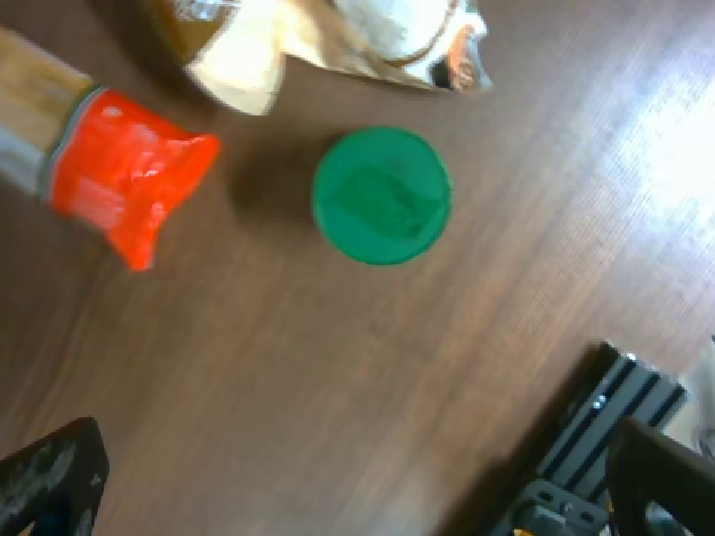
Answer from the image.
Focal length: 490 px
Question: Tell me the distance from the viewpoint to the spot at <90, 149>. [m] A rough figure will do. Number only.
Answer: 0.27

Question: Tell me the distance from the viewpoint to the spot at <569, 55>. [m] A rough figure will do. Number only.
Answer: 0.29

Question: Could you check which is nearer to the camera, the spot at <110, 69> or the spot at <32, 401>?
Answer: spot at <110, 69>

Question: Need depth of the spot at <450, 334> from the camera. [m] A rough figure will do. Number only.
Answer: 0.33

Question: What's the spatial distance between the spot at <660, 462> and the spot at <569, 55> in m? A rough figure will do. Number only.
Answer: 0.27

Question: For this image, determine the depth of the spot at <642, 247>. [m] A rough figure will do. Number only.
Answer: 0.31

Question: What's the depth to the spot at <660, 462> in m? A rough figure will do. Number only.
Answer: 0.08

